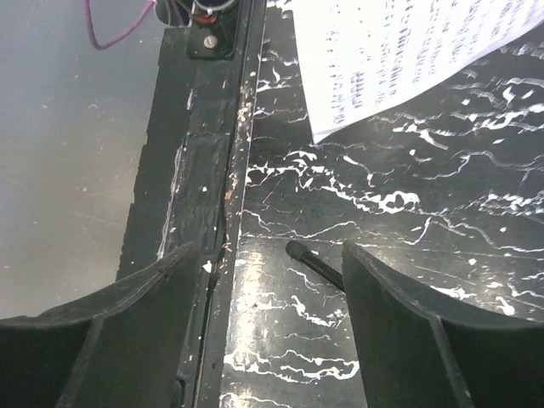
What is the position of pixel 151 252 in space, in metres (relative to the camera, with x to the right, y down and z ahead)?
(-0.147, 0.055, 0.405)

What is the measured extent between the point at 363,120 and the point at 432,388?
1.241 ft

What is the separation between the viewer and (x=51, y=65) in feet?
1.668

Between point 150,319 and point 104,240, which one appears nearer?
point 150,319

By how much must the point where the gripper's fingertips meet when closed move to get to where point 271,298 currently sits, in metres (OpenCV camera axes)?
(0.001, 0.082, 0.223)

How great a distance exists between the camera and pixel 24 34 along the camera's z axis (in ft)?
1.749

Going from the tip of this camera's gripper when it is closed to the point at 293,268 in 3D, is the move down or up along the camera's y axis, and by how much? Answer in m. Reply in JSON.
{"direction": "down", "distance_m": 0.049}

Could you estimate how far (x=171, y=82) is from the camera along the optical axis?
466mm

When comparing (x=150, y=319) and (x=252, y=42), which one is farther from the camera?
(x=252, y=42)

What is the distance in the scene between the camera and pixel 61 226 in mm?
435

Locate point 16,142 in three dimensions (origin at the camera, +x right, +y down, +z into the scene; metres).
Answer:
(-0.374, -0.095, 0.481)

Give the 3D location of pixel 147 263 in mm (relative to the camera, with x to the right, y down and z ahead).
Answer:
(-151, 68, 403)

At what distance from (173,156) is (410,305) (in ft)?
1.314

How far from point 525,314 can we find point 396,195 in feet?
0.565

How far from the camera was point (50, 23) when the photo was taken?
1.741 feet

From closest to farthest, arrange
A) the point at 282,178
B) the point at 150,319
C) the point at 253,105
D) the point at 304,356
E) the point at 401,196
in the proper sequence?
the point at 150,319 → the point at 304,356 → the point at 401,196 → the point at 282,178 → the point at 253,105

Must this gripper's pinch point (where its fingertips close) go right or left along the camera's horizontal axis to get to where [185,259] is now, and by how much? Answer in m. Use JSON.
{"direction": "left", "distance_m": 0.031}

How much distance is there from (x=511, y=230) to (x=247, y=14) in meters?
0.438

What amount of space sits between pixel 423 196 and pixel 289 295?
0.615ft

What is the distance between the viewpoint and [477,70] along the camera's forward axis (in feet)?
1.320

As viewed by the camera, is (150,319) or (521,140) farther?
(521,140)

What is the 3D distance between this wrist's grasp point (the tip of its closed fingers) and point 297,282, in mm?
234

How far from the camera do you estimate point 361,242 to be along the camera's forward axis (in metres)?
0.373

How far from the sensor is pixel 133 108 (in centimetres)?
46.4

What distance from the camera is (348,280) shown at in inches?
5.40

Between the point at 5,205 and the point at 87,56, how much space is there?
24.8 cm

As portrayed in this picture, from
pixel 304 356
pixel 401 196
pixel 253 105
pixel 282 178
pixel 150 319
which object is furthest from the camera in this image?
pixel 253 105
